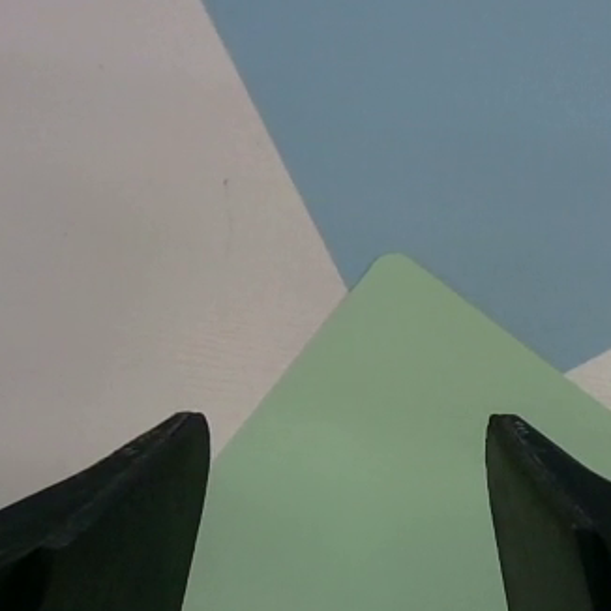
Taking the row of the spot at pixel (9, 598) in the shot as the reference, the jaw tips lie above it.
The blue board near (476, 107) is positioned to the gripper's right.
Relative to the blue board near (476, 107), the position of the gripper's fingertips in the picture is lower.
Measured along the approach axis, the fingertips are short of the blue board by 0.259 m.
